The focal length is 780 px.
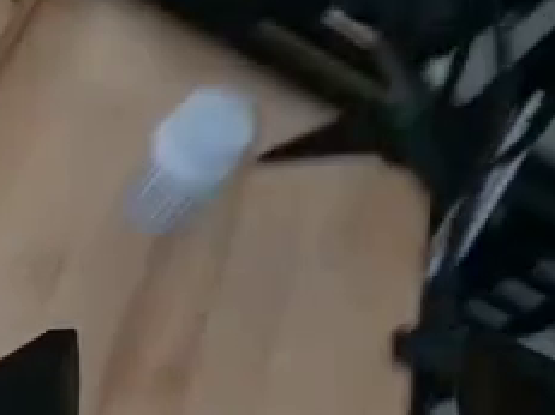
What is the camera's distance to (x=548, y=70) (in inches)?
22.57

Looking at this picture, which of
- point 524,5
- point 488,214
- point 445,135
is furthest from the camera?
point 445,135

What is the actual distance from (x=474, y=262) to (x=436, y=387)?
18.6 cm

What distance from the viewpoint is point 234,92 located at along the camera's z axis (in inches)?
23.14

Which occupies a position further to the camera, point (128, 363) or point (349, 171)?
point (349, 171)

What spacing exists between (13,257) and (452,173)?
0.36 m

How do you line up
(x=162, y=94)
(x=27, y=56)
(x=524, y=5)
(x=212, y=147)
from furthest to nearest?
(x=162, y=94) > (x=27, y=56) > (x=212, y=147) > (x=524, y=5)

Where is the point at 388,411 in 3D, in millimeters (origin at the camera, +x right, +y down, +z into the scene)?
(71, 134, 513)

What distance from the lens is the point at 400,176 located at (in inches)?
25.09

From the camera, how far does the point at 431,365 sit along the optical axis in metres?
0.54

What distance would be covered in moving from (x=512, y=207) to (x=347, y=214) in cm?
16.3

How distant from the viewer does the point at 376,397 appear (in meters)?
0.51

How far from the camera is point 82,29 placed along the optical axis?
54.0 centimetres

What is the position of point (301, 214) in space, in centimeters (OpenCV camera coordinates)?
(1.6, 0.5, 56.1)

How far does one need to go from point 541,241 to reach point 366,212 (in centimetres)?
18.5

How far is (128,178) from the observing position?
0.50 meters

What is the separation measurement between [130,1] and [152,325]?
0.846ft

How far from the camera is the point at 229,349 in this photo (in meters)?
0.47

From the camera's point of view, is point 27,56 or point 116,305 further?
point 27,56

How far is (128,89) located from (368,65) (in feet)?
0.72

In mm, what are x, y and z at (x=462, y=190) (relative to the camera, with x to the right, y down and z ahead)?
(142, -13, 624)

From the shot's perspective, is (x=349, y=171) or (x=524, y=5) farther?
(x=349, y=171)

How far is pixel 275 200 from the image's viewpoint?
555 mm
